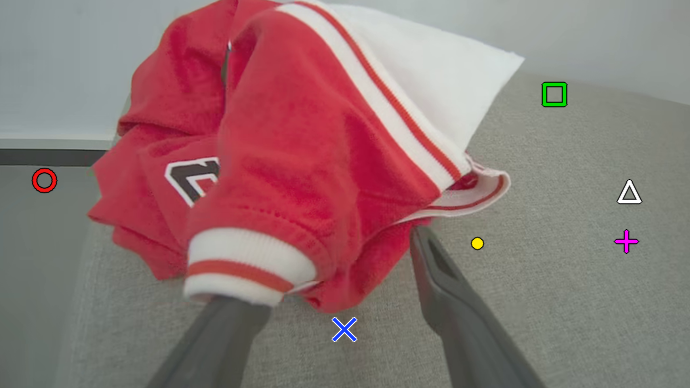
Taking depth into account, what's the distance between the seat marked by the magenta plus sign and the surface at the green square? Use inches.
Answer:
Around 6.1 inches.
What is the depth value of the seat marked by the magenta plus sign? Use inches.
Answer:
About 6.7 inches from the camera.
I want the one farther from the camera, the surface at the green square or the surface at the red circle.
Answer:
It would be the surface at the red circle.
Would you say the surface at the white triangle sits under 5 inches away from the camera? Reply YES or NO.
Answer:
NO
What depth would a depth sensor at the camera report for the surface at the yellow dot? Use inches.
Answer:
Depth: 6.0 inches.
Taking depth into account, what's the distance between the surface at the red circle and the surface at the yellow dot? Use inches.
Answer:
That's roughly 25.7 inches.
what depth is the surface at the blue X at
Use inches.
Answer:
4.8 inches from the camera.
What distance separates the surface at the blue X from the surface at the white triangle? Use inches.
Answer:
roughly 8.8 inches
